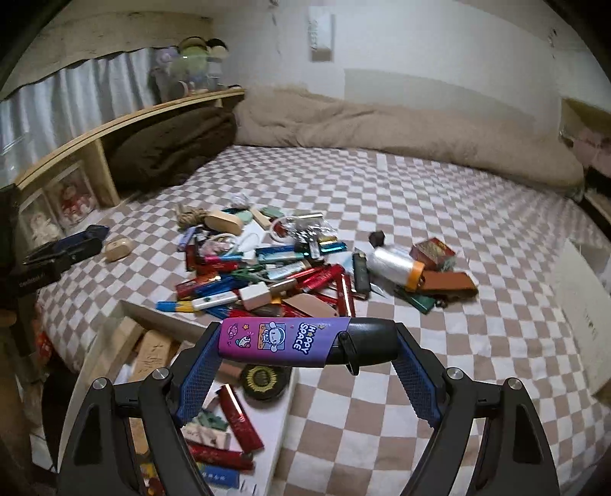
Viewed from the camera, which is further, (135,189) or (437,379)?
(135,189)

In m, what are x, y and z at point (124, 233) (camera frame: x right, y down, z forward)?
(-0.447, -0.071, 0.454)

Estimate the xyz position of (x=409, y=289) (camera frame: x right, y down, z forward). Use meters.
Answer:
(0.141, 0.037, 0.302)

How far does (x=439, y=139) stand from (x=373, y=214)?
592 mm

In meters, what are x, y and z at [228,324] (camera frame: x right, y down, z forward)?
(-0.035, 0.028, 0.101)

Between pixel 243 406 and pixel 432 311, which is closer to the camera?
pixel 243 406

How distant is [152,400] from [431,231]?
0.473 m

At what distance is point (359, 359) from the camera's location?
0.088m

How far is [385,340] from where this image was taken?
9.0 centimetres

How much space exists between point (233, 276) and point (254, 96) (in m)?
0.877

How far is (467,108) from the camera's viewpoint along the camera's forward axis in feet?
2.334

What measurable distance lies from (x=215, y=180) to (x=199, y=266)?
37.7 cm

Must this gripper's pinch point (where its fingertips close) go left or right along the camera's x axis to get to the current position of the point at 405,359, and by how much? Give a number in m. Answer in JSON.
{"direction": "right", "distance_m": 0.039}

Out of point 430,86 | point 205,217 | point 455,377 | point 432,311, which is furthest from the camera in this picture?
point 430,86

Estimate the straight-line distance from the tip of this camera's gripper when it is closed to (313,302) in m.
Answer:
0.175

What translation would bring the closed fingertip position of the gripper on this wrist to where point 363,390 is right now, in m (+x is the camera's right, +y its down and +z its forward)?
(0.059, 0.098, 0.091)

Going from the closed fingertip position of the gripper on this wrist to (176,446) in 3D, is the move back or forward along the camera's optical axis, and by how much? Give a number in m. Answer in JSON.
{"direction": "back", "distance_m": 0.088}

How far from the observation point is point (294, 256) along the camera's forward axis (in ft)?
1.252

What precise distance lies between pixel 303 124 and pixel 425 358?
949 millimetres

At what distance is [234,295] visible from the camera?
0.323m

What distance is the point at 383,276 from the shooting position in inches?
12.66

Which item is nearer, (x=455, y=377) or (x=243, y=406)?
(x=455, y=377)

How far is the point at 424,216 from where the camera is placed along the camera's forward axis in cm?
45.1

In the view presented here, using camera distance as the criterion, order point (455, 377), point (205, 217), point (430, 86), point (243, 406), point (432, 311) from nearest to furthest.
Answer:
point (455, 377) → point (243, 406) → point (432, 311) → point (205, 217) → point (430, 86)

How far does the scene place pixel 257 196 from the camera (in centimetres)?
55.4

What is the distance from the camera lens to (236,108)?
0.830 m

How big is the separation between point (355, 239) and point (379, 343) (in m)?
0.336
